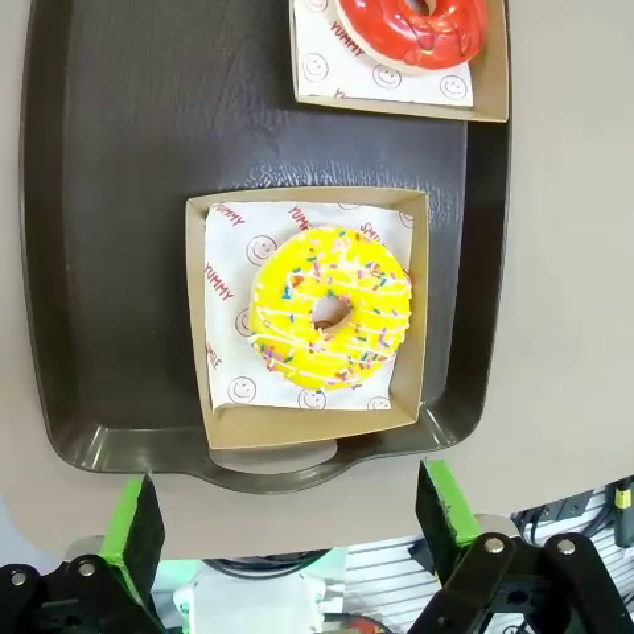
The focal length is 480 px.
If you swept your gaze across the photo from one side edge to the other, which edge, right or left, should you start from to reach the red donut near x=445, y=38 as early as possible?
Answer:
right
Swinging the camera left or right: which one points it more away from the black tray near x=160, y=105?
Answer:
right
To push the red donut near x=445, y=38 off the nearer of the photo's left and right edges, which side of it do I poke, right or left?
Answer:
left
